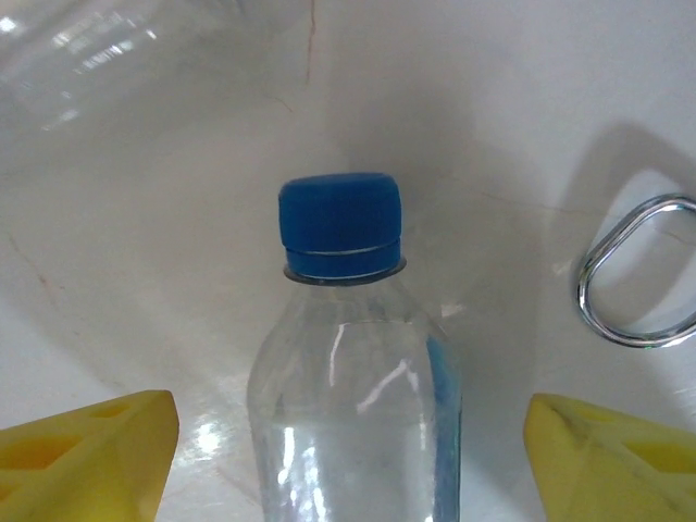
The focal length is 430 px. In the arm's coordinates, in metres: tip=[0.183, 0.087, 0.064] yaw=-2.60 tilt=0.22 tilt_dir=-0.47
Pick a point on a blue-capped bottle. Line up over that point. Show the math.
Blue-capped bottle: pixel (353, 394)
Going straight down, the gripper lands at: (367, 330)
Gap right in the image ≈ -0.004 m
Gap up in the image ≈ -0.020 m
Image right, in the arm's axes = (cos(yaw), sin(yaw)) = (cos(-2.60), sin(-2.60)) = (-0.857, -0.516)
Image up, in the arm's axes = (-sin(yaw), cos(yaw)) = (0.516, -0.857)
Move = gap right × image right + gap up × image up = -0.004 × (-0.857, -0.516) + (-0.020) × (0.516, -0.857) = (-0.007, 0.019) m
Target = tip + move = (0.183, 0.087) + (-0.007, 0.019) = (0.176, 0.106) m
Distance to move = √((-0.007)² + 0.019²) = 0.02025 m
Already lined up (within 0.02 m)? 0.02025 ≥ 0.02, so no
